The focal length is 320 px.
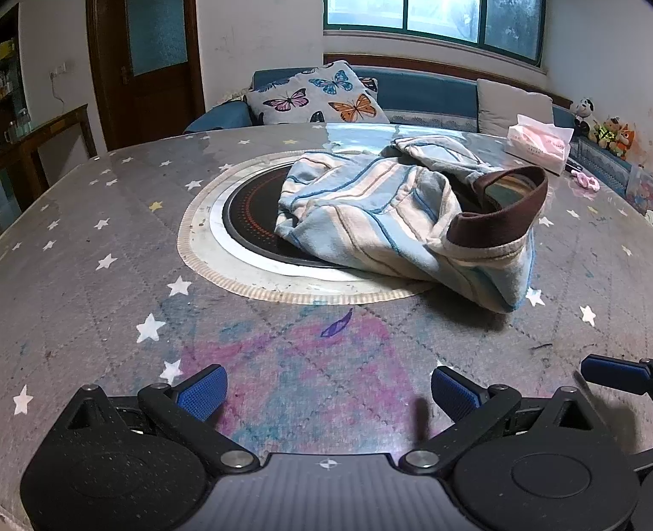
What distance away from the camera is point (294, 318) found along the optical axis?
0.697 feet

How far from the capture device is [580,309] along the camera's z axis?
0.693 feet

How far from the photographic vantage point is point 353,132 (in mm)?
557

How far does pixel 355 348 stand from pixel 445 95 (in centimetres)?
191.8

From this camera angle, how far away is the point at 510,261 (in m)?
0.17

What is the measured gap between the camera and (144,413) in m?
0.08

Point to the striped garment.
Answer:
(395, 221)

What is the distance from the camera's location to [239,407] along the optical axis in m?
0.16

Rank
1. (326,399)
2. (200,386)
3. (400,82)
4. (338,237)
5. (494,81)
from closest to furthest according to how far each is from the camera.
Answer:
1. (200,386)
2. (326,399)
3. (338,237)
4. (400,82)
5. (494,81)

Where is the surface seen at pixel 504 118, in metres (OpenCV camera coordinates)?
(1.052, -0.902, 1.538)

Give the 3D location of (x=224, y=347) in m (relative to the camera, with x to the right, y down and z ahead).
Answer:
(-0.066, 0.052, 0.194)

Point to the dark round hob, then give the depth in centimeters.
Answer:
(251, 221), 30.9 centimeters

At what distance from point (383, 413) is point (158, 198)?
372 millimetres

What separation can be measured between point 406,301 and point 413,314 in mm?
12

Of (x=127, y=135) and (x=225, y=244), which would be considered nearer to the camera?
(x=225, y=244)

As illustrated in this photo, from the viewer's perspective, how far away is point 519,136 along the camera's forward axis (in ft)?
1.56

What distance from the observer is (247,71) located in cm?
171.3

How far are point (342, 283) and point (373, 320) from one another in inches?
1.62

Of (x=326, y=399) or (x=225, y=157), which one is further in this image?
(x=225, y=157)
